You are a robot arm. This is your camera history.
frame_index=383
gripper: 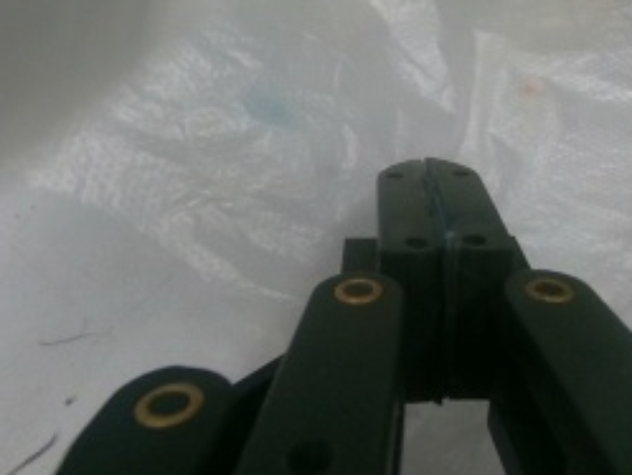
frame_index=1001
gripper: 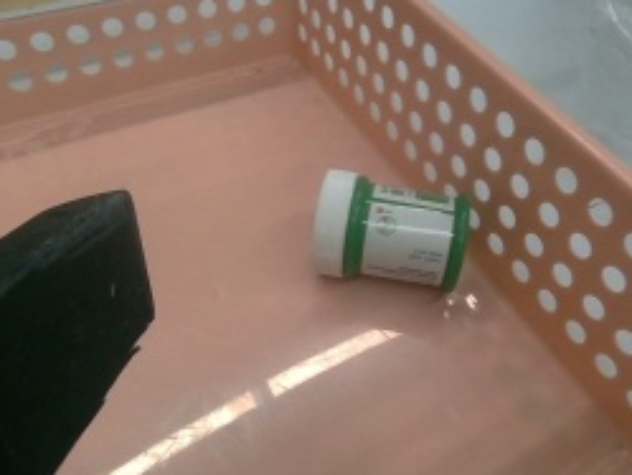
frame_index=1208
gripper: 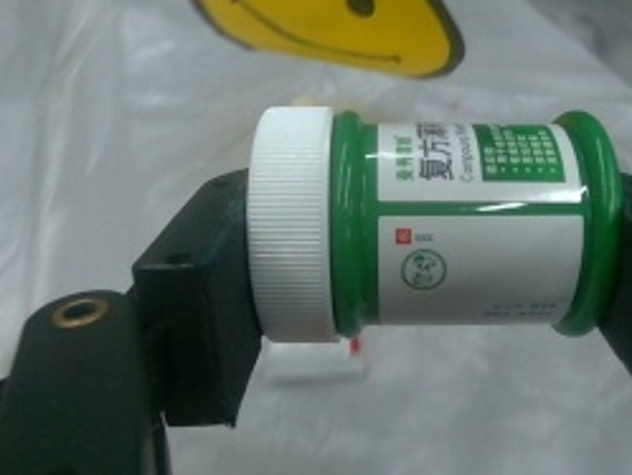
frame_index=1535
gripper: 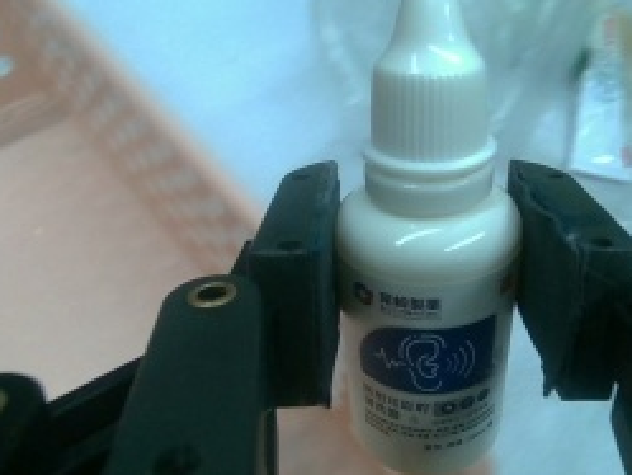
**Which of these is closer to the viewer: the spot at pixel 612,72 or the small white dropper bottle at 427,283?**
the small white dropper bottle at 427,283

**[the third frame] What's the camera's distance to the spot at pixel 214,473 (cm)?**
around 17.8cm

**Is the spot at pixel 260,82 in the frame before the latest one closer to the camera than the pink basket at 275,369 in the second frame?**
nope

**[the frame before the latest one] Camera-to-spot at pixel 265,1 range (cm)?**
around 23.7cm

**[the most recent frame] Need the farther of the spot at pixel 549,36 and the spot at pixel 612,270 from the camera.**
the spot at pixel 549,36

